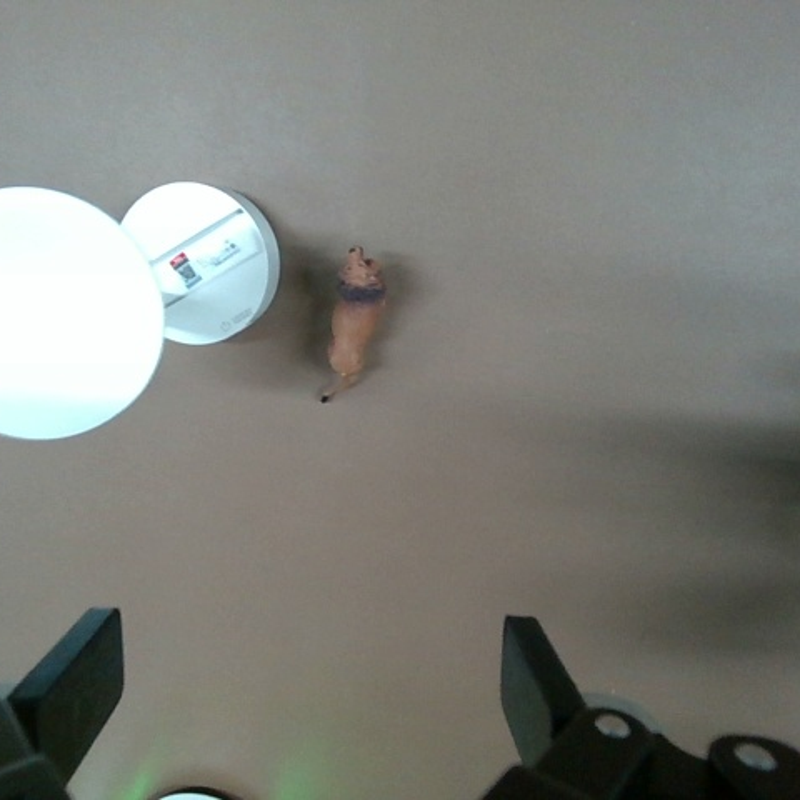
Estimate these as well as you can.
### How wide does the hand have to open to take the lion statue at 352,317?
3.1 centimetres

